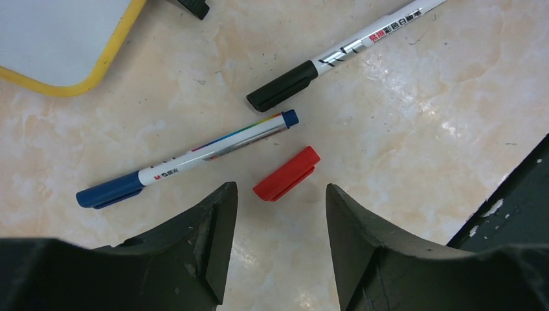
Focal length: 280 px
If something struck the blue marker seen at [188, 159] on its right as seen in the photo, would the blue marker seen at [188, 159] move toward the middle or the edge of the frame?
the edge
Shifting the red cap seen at [287, 173] which way, right or left in the camera view, would widen the horizontal gap between it and the blue marker seen at [188, 159]?
right
